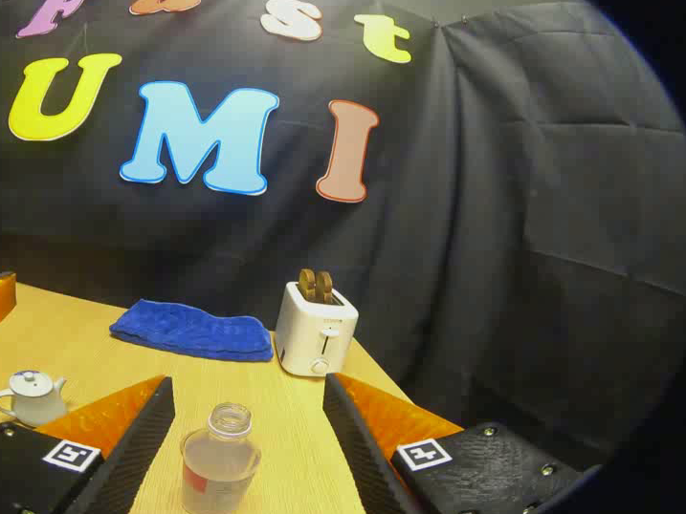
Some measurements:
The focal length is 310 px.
From where the picture was taken, the point at (266, 406) is about 418 millimetres away.
From where the picture was taken, the folded blue towel located at (194, 331) is about 538 millimetres away.
From where the picture was taken, the white toaster located at (316, 333) is about 509 millimetres away.
From where the picture was taken, the point at (215, 135) is about 600 millimetres away.
From where the picture was taken, the point at (271, 284) is about 708 millimetres away.
